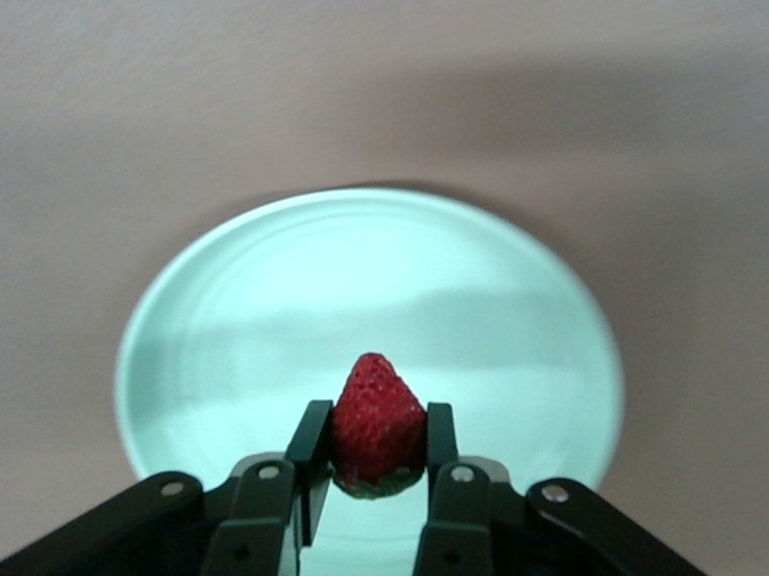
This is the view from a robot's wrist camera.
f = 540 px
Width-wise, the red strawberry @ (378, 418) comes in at 2.4 centimetres.
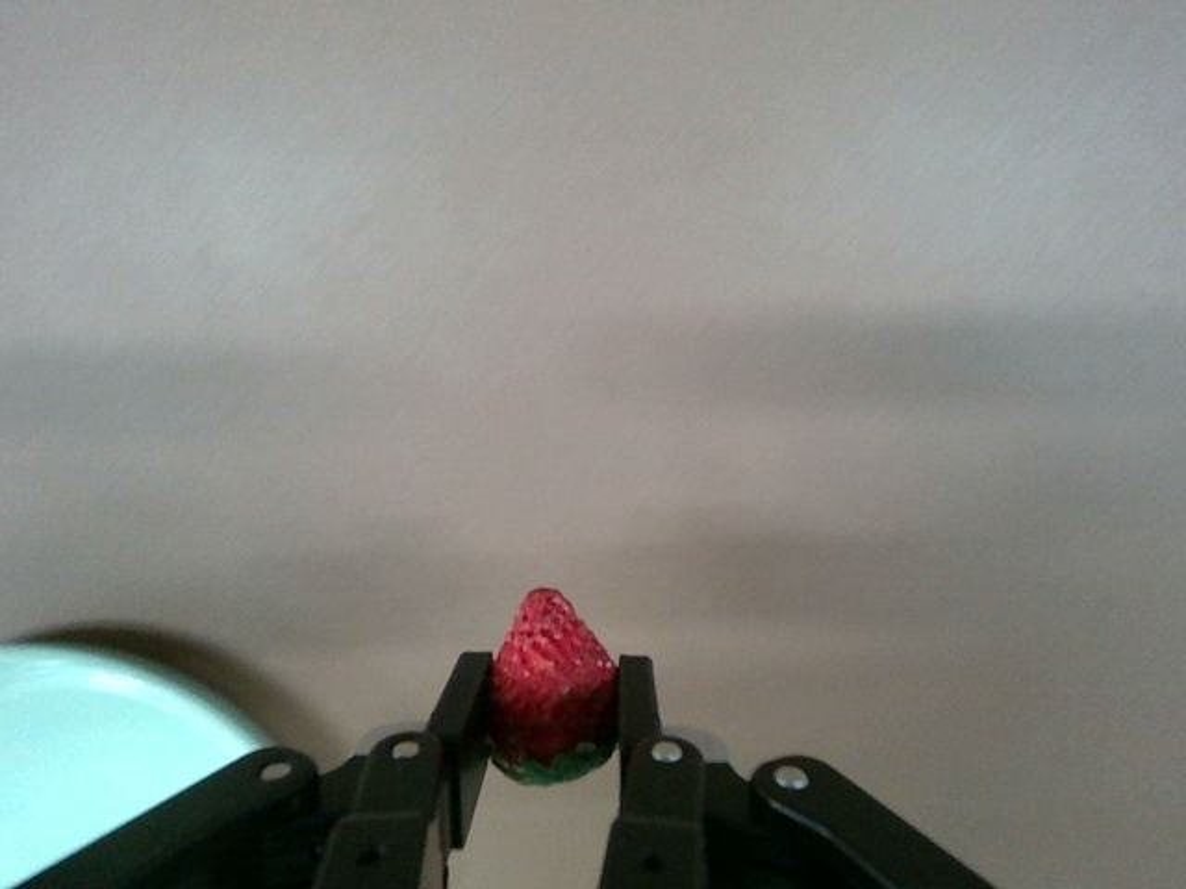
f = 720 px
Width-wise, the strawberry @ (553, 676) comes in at 2.5 centimetres.
